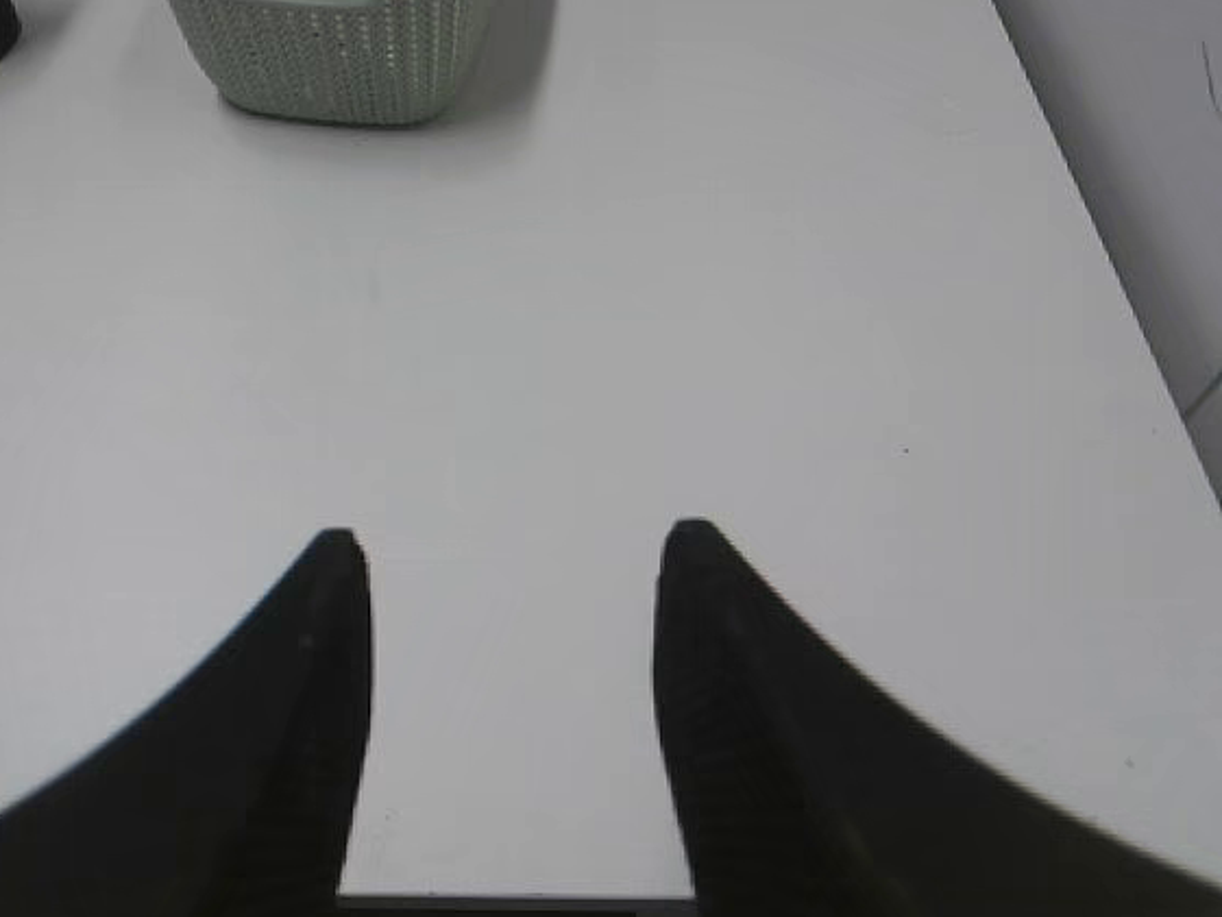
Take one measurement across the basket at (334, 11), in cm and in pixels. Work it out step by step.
Real size ≈ 13.8 cm
Edges: (175, 13), (489, 13)
Size in pixels = 489 - 175 = 314 px
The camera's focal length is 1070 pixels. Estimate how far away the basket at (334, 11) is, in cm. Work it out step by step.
Depth = focal length · real size / size in pixels = 1070 · 13.8 / 314 = 47.0 cm
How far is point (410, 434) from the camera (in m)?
0.404
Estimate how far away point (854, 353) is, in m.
0.435
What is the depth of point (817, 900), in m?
0.068
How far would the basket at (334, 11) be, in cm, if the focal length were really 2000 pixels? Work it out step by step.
Depth = focal length · real size / size in pixels = 2000 · 13.8 / 314 = 87.9 cm
